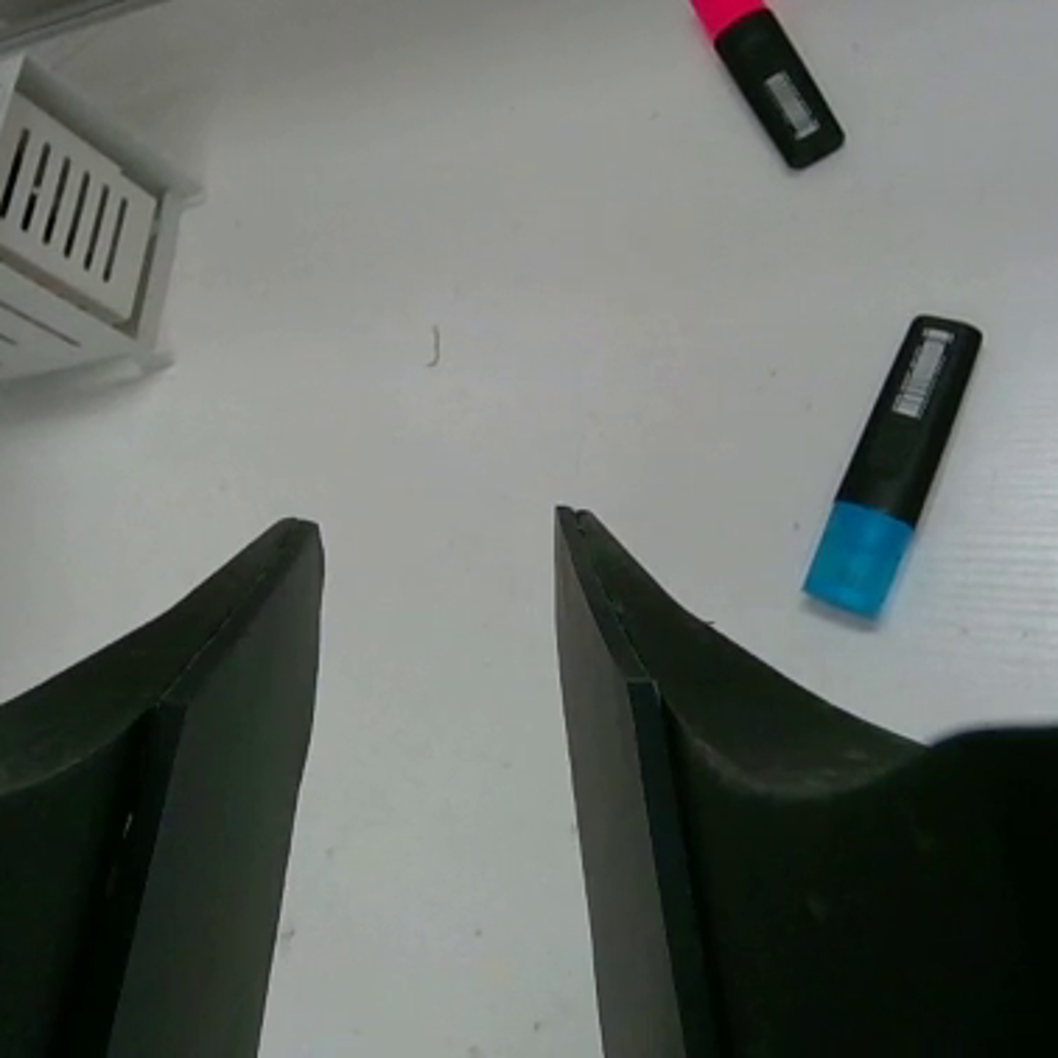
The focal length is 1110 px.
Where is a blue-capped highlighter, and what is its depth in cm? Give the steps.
Location: (883, 491)
Edges: (839, 605), (949, 321)
Size in pixels = √((949 − 839)² + (605 − 321)²) = 305 px
Physical size ≈ 10.4 cm
Depth = focal length × physical size / size in pixels = 1110 × 10.4 / 305 = 37.8 cm
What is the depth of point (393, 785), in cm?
42.5
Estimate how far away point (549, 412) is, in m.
0.454
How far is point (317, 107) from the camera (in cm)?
60.2
